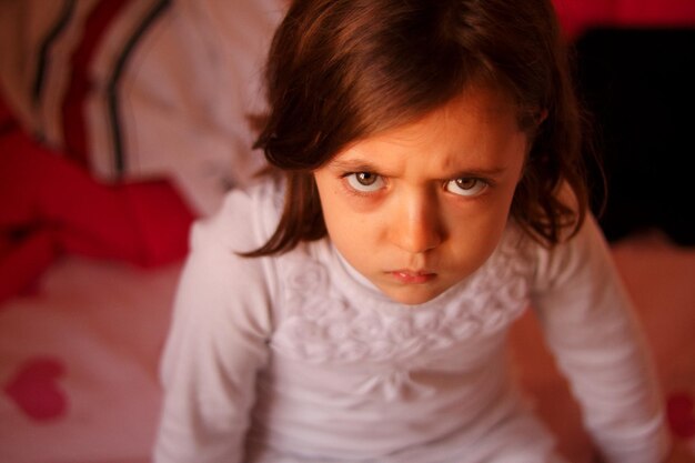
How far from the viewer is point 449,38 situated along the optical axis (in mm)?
521

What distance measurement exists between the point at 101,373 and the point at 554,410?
539mm

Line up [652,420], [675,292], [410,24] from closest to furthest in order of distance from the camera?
[410,24]
[652,420]
[675,292]

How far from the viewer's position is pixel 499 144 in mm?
548

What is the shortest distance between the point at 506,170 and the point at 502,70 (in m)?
0.07

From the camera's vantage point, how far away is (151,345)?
3.37 ft

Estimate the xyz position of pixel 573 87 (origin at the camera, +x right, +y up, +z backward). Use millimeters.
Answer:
(186, 119, -674)

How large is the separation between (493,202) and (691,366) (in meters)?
0.55

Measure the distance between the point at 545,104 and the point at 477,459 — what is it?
14.6 inches

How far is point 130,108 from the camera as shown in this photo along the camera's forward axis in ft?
3.67

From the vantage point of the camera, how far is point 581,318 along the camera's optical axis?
30.3 inches

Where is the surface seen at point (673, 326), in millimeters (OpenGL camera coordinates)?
(423, -124, -1060)

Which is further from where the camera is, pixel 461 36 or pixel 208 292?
pixel 208 292

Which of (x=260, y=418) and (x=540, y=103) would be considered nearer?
(x=540, y=103)

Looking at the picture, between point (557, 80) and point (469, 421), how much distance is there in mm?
357

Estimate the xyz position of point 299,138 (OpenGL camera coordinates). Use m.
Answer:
(-0.03, 0.07, -0.58)

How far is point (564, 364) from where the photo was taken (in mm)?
832

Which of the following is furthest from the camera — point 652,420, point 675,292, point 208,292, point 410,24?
point 675,292

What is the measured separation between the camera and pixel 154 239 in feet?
3.72

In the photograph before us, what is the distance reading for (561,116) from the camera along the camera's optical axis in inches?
25.0

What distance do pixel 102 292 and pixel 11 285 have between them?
12 centimetres

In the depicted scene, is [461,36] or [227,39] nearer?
[461,36]

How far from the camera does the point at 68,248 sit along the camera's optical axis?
1145mm
